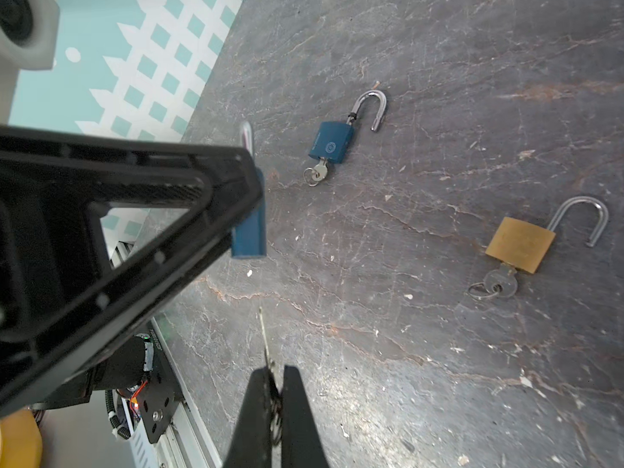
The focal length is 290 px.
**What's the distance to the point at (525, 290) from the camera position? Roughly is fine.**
around 184 mm

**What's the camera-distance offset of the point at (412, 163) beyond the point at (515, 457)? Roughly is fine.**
around 74 mm

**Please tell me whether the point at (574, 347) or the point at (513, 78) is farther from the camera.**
the point at (513, 78)

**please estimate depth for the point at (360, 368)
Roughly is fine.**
around 225 mm

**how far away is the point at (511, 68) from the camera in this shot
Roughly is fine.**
around 219 mm

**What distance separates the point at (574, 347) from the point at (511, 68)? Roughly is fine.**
around 171 mm

